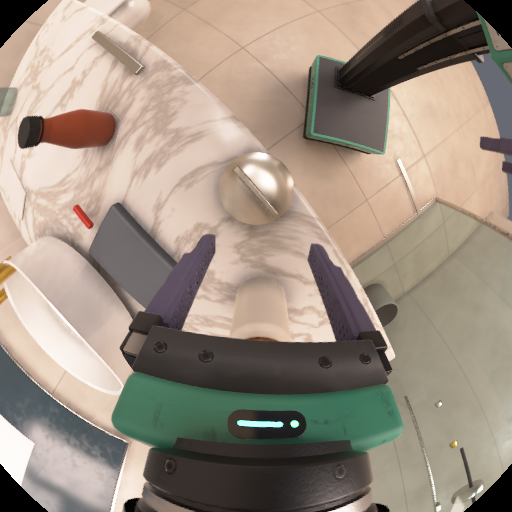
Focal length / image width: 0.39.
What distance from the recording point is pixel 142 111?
0.602 ft

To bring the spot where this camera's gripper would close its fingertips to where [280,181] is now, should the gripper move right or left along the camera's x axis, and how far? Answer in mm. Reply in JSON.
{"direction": "right", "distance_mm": 22}

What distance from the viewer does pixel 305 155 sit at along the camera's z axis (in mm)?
986

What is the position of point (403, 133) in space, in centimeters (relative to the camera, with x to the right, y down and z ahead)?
(94.0, -78.1, 84.6)

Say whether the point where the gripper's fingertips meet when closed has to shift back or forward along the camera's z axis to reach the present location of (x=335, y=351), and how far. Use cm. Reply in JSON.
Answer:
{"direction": "back", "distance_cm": 11.1}

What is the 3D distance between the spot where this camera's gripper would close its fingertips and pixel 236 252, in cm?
11.4

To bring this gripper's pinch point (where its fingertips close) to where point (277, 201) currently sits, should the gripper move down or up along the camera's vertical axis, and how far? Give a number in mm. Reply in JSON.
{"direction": "up", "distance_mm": 56}

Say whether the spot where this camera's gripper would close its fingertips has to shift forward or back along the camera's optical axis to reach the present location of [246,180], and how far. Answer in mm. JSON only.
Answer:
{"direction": "forward", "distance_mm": 32}

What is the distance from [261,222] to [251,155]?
0.266ft

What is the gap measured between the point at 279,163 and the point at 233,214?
0.267ft

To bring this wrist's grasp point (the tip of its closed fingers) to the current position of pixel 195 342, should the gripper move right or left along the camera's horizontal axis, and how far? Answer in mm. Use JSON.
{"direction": "left", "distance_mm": 25}

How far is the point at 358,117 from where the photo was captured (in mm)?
667

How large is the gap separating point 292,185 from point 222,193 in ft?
0.269

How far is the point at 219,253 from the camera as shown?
0.914ft

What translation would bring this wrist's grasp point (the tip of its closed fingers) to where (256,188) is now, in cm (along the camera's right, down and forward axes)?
(-0.5, -6.5, 3.6)

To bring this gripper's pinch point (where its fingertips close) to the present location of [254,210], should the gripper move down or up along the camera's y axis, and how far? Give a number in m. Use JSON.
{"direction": "up", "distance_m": 0.046}

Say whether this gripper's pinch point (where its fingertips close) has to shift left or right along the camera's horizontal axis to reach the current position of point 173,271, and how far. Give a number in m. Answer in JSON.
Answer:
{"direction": "left", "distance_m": 0.054}

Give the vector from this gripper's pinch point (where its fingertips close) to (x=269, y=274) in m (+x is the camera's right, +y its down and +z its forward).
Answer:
(0.014, 0.035, 0.124)

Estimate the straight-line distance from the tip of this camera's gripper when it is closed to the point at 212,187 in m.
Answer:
0.120

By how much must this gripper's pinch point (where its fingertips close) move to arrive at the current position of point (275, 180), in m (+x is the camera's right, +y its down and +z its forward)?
(0.016, -0.077, 0.042)
